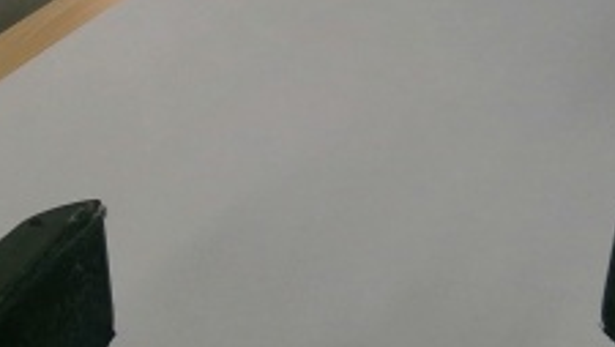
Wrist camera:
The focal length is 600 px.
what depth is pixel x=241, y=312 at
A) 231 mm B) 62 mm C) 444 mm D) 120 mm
A
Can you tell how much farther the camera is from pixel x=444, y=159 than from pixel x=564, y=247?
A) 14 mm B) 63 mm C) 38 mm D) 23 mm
C
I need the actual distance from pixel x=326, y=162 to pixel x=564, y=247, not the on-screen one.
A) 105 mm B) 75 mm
A
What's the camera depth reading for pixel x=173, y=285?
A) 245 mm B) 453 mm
A
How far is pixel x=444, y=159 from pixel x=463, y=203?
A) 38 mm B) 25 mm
B
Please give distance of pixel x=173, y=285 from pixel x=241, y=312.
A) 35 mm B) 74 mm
A
